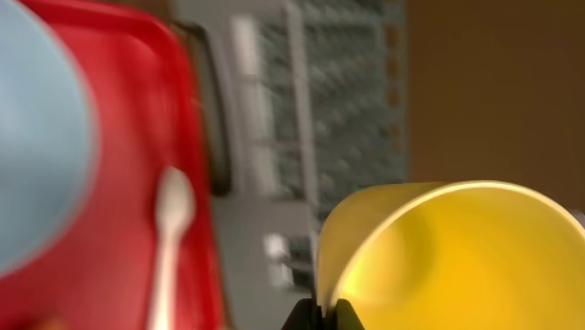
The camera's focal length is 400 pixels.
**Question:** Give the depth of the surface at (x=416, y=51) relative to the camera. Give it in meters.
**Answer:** 0.743 m.

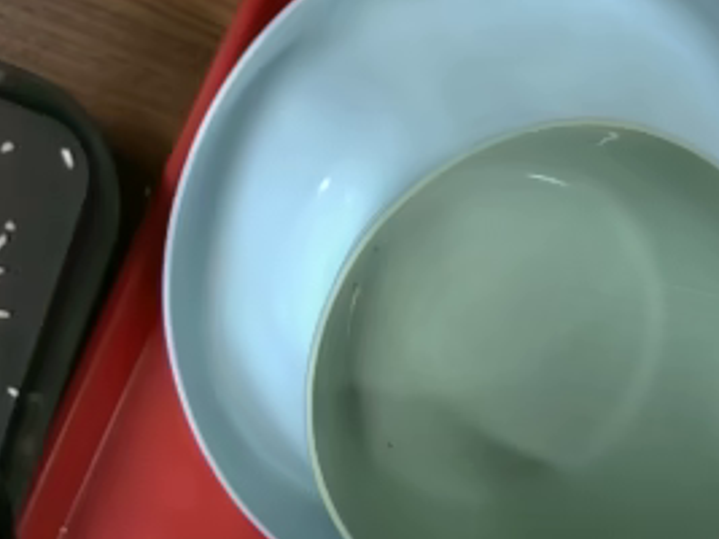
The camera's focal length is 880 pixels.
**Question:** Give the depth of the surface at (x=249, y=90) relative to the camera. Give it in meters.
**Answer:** 0.205 m.

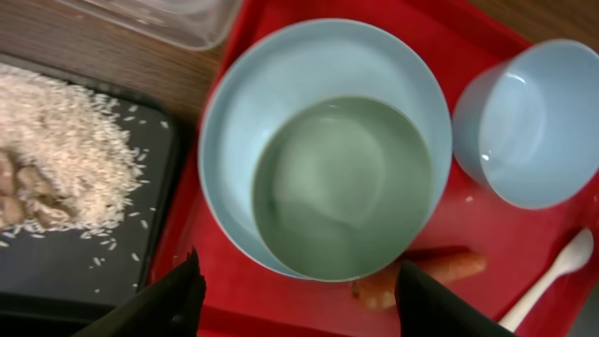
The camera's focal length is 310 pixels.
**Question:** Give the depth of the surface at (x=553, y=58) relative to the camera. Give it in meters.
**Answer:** 0.220 m.

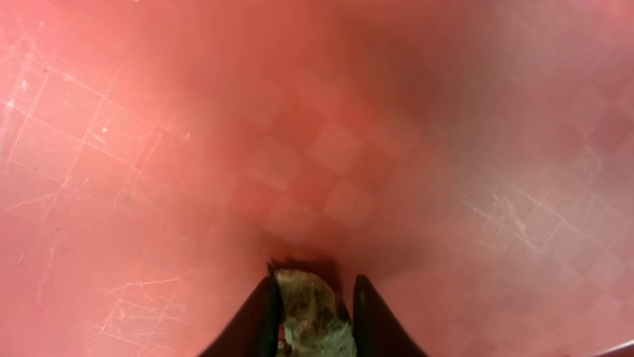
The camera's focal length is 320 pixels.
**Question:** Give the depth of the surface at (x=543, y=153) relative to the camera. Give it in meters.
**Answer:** 0.101 m.

